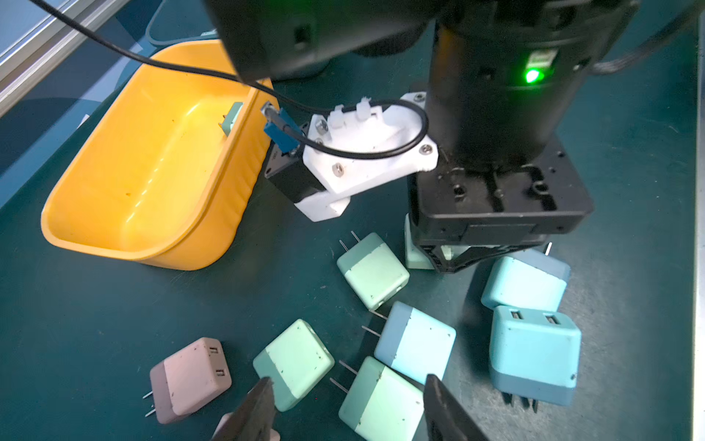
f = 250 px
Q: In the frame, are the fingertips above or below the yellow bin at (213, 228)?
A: below
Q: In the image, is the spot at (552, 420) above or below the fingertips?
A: below
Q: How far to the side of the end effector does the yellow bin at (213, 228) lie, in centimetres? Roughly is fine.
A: 11 cm to the left
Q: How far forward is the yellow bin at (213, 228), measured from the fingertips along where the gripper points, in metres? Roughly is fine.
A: 0.12 m
